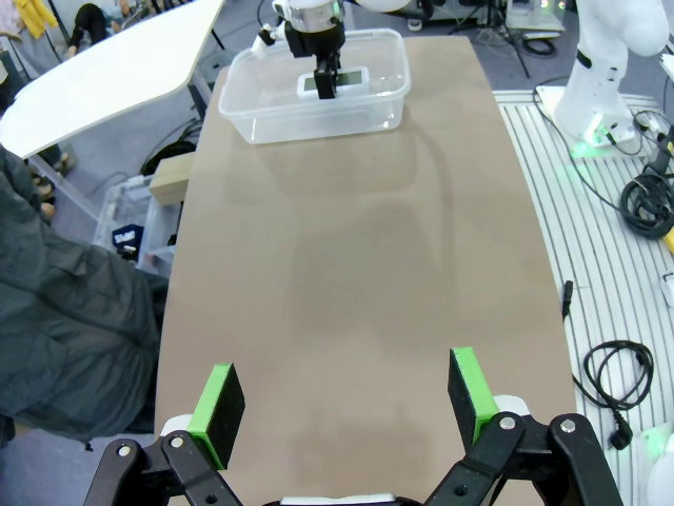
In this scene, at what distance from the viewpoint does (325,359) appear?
50.1cm

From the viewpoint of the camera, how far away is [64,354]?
1.481 ft

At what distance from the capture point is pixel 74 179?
219.4 centimetres

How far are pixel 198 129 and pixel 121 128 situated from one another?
2.603 feet

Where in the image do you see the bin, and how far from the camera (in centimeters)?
(317, 111), 59.5 centimeters

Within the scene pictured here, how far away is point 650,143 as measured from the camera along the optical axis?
0.70 metres

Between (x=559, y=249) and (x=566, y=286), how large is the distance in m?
0.09

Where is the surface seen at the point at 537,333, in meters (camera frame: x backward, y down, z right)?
(-0.469, 0.101, 0.269)

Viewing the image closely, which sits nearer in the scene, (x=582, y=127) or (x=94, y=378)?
(x=94, y=378)

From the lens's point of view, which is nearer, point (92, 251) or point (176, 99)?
point (92, 251)

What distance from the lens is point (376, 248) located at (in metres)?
0.56

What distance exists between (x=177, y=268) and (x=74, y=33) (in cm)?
407.3

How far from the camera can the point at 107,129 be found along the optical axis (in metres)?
2.35

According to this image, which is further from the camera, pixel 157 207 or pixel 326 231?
pixel 157 207

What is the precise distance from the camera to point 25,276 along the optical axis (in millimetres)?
401

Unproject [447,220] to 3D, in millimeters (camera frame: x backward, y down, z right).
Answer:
(-564, -58, 161)

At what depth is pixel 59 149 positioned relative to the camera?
7.192ft

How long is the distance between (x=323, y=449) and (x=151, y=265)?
1477mm
